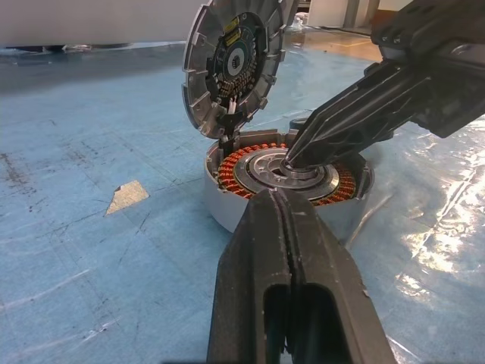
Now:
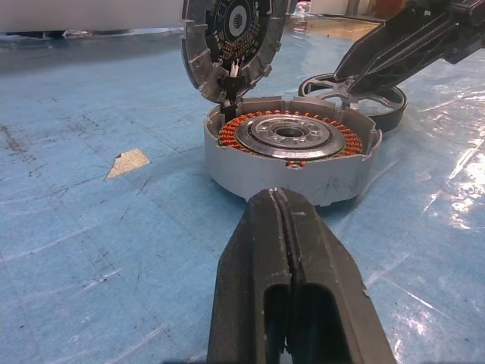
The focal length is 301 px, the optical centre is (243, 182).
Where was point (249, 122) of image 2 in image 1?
[247, 158]
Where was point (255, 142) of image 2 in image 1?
[254, 182]
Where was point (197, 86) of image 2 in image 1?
[197, 127]
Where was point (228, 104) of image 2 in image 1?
[226, 139]
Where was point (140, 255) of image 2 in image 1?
[139, 301]
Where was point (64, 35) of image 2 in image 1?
[64, 49]
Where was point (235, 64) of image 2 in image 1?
[233, 100]
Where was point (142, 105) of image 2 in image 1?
[141, 130]
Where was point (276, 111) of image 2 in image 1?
[273, 145]
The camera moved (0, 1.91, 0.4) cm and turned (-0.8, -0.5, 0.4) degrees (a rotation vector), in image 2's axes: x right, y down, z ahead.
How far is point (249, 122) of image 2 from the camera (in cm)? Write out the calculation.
In image 1: (247, 158)
Lens distortion: small
Without the rotation = (247, 158) rotated by (0.8, 0.5, -0.4) degrees = (249, 154)
Shift in y = 154 - 122 = 32 px
Pixels from centre = 154 - 182 = -28 px
Depth = (focal length × move down - pixels from centre × move ahead) / shift = (301 × 1.91 - (-28) × 0.4) / 32 = (574.91 - (-11.2)) / 32 = 586.11 / 32 = 18.3 cm
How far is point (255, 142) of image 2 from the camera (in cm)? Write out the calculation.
In image 1: (254, 182)
Lens distortion: small
Without the rotation = (254, 182) rotated by (0.8, 0.5, -0.4) degrees = (257, 178)
Shift in y = 178 - 142 = 36 px
Pixels from centre = 178 - 182 = -4 px
Depth = (focal length × move down - pixels from centre × move ahead) / shift = (301 × 1.91 - (-4) × 0.4) / 36 = (574.91 - (-1.6)) / 36 = 576.51 / 36 = 16.0 cm
